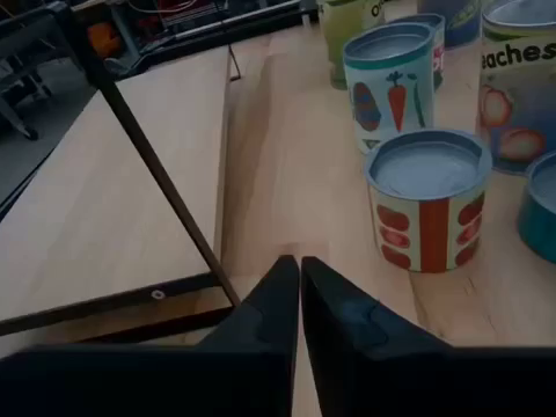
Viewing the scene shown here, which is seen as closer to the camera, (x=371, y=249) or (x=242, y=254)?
(x=371, y=249)

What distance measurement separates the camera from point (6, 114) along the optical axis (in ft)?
10.815

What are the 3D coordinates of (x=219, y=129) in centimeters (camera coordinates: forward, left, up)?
(32.8, 5.1, 6.9)

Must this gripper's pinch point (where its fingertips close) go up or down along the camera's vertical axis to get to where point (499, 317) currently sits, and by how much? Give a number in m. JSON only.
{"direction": "down", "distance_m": 0.035}

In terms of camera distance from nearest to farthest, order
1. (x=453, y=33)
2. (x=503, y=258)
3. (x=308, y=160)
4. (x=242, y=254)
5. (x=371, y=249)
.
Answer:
(x=503, y=258)
(x=371, y=249)
(x=242, y=254)
(x=308, y=160)
(x=453, y=33)

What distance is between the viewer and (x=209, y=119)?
34.9cm

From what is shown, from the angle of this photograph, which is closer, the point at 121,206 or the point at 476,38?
the point at 121,206

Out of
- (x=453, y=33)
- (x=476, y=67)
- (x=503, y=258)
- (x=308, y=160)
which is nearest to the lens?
(x=503, y=258)

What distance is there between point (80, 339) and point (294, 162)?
0.718ft

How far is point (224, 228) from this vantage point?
29.9 centimetres

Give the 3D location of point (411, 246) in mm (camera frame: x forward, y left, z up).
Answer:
(211, -75, -21)

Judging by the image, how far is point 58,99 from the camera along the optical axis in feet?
13.628

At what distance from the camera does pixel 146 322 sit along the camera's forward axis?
0.247 metres

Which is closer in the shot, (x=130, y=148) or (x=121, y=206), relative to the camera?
(x=121, y=206)

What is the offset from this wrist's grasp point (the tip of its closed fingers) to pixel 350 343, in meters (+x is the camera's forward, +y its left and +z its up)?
(-0.042, -0.005, -0.004)

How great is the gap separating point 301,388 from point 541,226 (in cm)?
15.4

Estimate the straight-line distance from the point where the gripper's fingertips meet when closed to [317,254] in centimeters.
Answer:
14.6

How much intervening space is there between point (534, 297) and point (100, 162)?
34.6 cm

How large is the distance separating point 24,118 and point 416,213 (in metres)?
4.654

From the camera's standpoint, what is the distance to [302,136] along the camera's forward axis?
37.2cm

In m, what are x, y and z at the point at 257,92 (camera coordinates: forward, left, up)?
(0.485, 0.026, 0.150)

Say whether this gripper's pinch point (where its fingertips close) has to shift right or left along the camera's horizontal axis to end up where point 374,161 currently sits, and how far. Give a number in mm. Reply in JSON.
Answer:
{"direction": "right", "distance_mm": 48}

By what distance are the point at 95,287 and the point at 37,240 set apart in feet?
0.308

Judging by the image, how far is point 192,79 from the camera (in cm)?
44.9

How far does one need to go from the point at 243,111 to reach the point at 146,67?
0.383m

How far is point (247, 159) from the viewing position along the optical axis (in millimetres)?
369

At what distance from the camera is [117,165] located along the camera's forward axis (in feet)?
1.094
